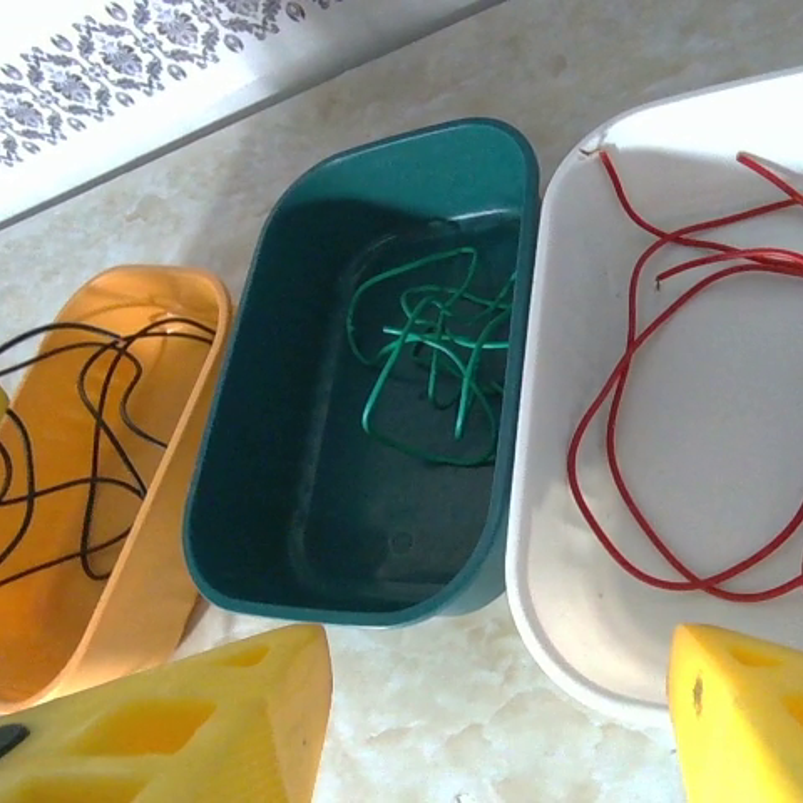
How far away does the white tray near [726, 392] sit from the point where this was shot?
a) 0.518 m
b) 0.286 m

b

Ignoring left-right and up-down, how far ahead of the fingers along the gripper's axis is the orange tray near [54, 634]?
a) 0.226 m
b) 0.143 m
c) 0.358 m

a

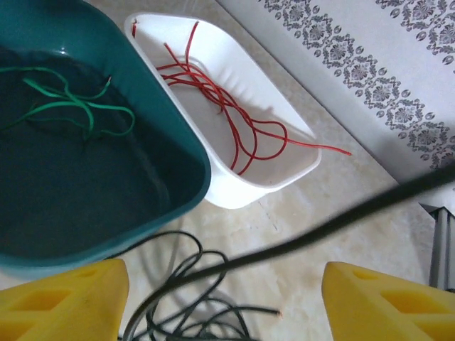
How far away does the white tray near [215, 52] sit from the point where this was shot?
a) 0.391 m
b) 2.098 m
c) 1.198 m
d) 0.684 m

a

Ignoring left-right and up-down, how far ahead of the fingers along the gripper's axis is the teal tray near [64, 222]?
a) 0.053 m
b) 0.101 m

b

